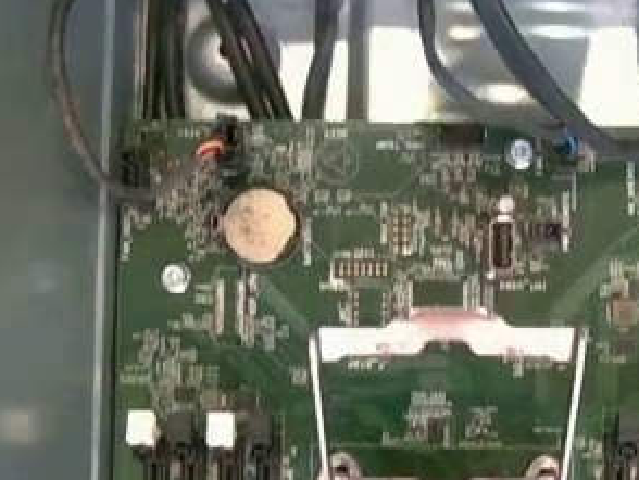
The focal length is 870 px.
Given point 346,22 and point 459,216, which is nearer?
point 459,216

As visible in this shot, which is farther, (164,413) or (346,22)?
(346,22)

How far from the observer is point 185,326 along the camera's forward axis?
0.24 meters

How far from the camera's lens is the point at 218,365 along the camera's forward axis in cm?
23.9

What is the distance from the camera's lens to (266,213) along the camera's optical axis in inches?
9.29

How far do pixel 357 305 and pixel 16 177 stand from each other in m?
0.09

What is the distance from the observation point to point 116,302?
0.804 ft

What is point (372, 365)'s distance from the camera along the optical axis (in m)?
0.23

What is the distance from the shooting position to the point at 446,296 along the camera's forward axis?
9.20 inches

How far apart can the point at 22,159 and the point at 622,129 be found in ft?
0.50

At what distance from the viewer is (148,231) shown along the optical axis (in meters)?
0.24

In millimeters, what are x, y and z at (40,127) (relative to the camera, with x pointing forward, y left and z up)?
(201, 62, 25)

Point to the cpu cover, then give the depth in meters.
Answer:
[448,342], 0.229 meters

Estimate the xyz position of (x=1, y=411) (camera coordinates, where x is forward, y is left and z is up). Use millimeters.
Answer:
(182, 65, -36)

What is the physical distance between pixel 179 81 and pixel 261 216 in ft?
0.18

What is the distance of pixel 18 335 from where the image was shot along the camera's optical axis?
0.19 meters

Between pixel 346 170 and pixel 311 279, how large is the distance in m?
0.03
